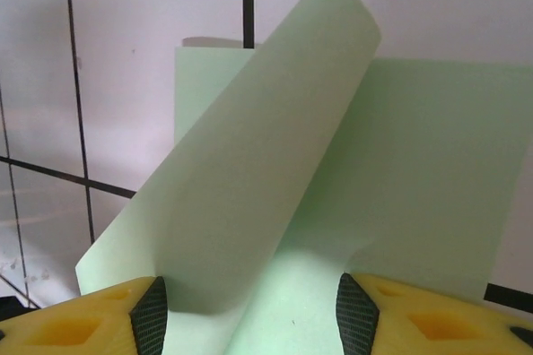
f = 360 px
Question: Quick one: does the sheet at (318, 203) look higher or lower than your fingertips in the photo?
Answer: higher

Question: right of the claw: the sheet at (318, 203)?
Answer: yes

